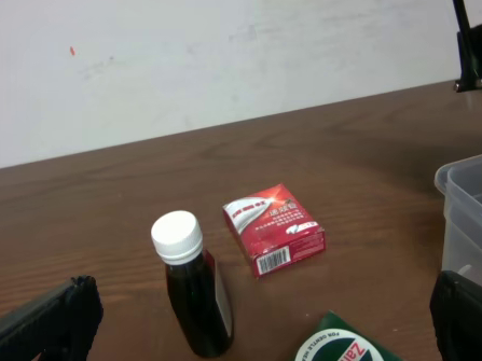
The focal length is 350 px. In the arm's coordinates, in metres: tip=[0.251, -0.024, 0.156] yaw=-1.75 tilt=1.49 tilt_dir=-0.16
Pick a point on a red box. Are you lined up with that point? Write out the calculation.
Red box: pixel (277, 232)
Spot straight below the gripper: below the image
Error right in the image ≈ 0.000 m
Error up in the image ≈ 0.178 m
Image right, in the arm's axes = (cos(yaw), sin(yaw)) = (cos(-1.75), sin(-1.75)) = (-0.178, -0.984)
Image up, in the arm's axes = (-sin(yaw), cos(yaw)) = (0.984, -0.178)
Move = error right × image right + error up × image up = 0.000 × (-0.178, -0.984) + 0.178 × (0.984, -0.178) = (0.175, -0.032) m
New position = tip + move = (0.251, -0.024) + (0.175, -0.032) = (0.426, -0.056) m
Distance to move = √(0.175² + (-0.032)²) = 0.178 m
Lined up (within 0.02 m)? 0.178 ≥ 0.02, so no
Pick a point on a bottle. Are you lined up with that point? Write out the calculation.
Bottle: pixel (197, 297)
Spot straight below the gripper: below the image
Error right in the image ≈ -0.054 m
Error up in the image ≈ 0.090 m
Image right, in the arm's axes = (cos(yaw), sin(yaw)) = (cos(-1.75), sin(-1.75)) = (-0.178, -0.984)
Image up, in the arm's axes = (-sin(yaw), cos(yaw)) = (0.984, -0.178)
Move = error right × image right + error up × image up = -0.054 × (-0.178, -0.984) + 0.090 × (0.984, -0.178) = (0.098, 0.037) m
New position = tip + move = (0.251, -0.024) + (0.098, 0.037) = (0.349, 0.013) m
Distance to move = √(0.098² + 0.037²) = 0.105 m
Lined up (within 0.02 m)? 0.105 ≥ 0.02, so no
